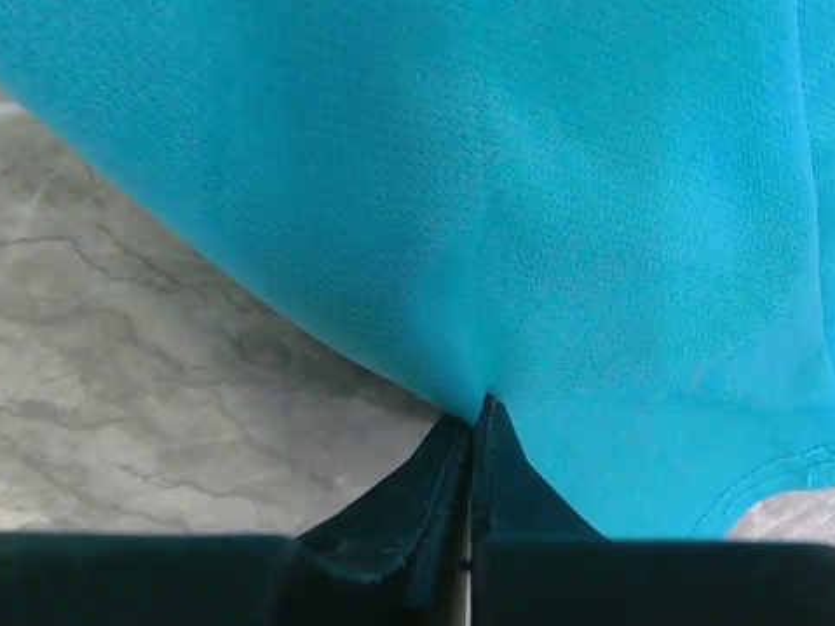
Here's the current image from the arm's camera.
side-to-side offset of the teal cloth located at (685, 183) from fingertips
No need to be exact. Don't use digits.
Right by four centimetres.
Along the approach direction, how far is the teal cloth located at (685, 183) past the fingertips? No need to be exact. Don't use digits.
Two centimetres.
